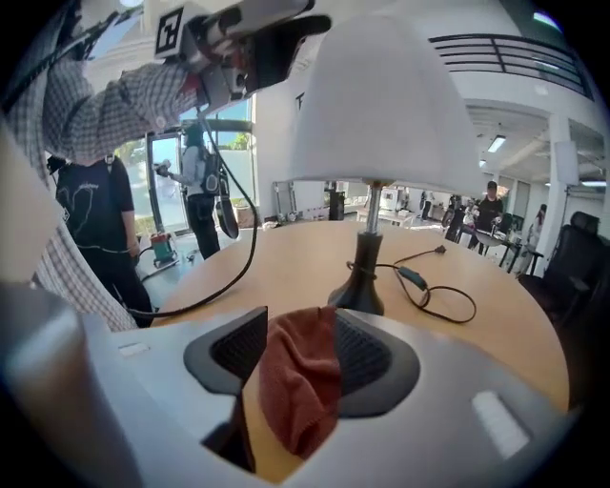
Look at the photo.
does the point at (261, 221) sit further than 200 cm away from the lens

Yes.

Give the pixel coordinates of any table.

(286, 253)

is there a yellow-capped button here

No.

